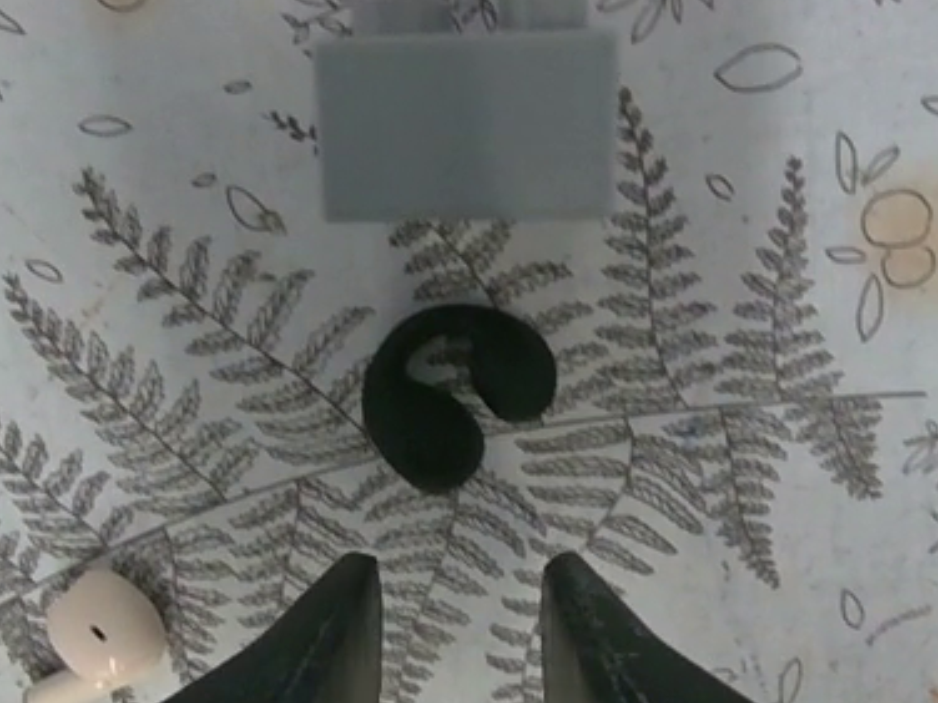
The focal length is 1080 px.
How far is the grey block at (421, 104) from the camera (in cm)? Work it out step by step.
True size ≈ 3.1 cm
Opposite edges: (316, 106), (617, 102)
Apparent size = √((617 − 316)² + (106 − 102)²) = 301 px
Depth = focal length × true size / apparent size = 1080 × 3.1 / 301 = 11.1 cm
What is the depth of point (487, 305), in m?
0.150
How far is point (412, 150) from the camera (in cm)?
11.2
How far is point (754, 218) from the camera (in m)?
0.143
